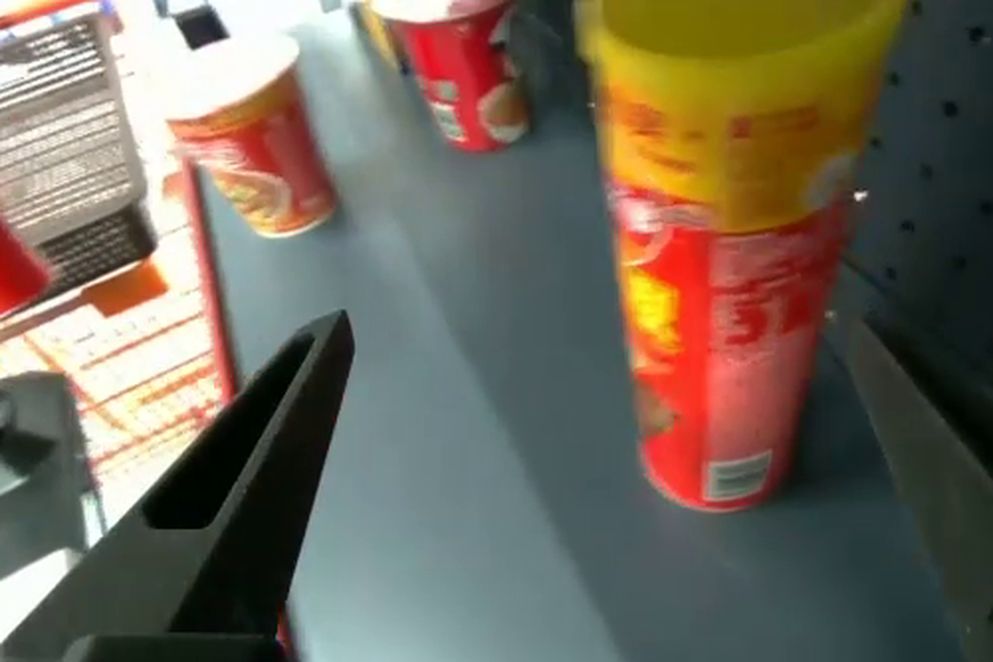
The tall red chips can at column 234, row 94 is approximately 71 mm in width.
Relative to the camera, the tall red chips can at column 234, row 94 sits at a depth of 371 mm.
